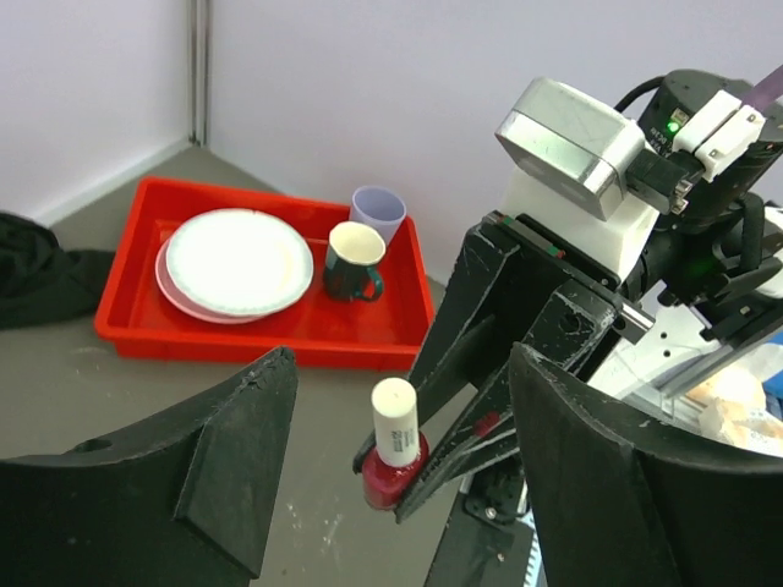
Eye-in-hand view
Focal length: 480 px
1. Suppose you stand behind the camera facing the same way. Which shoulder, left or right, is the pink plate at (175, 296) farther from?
Right
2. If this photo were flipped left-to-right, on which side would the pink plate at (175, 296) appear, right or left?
Right
